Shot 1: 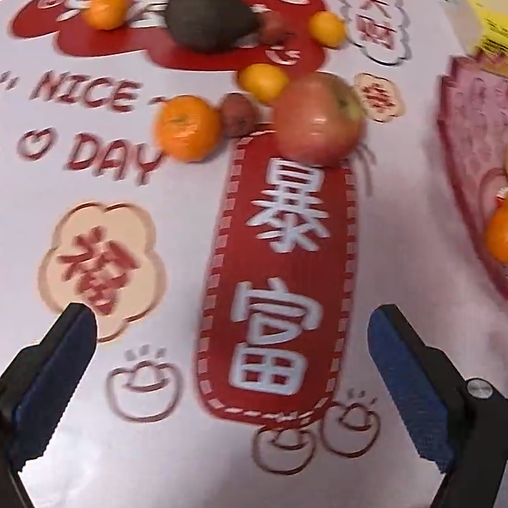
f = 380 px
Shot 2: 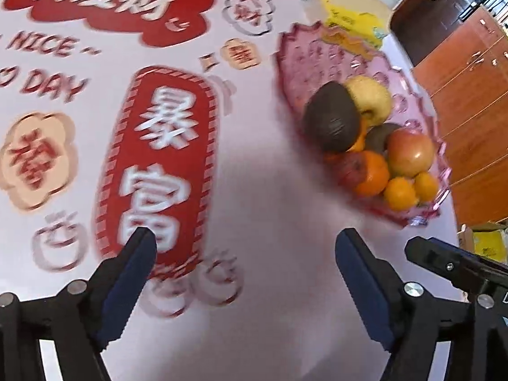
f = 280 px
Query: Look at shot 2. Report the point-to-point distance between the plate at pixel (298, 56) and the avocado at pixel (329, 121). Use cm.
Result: ~11.7 cm
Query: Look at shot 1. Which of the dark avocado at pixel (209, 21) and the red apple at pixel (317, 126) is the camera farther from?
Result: the dark avocado
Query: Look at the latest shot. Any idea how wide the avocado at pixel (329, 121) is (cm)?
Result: ~5.9 cm
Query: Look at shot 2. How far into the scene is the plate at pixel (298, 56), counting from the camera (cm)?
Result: ~30.4 cm
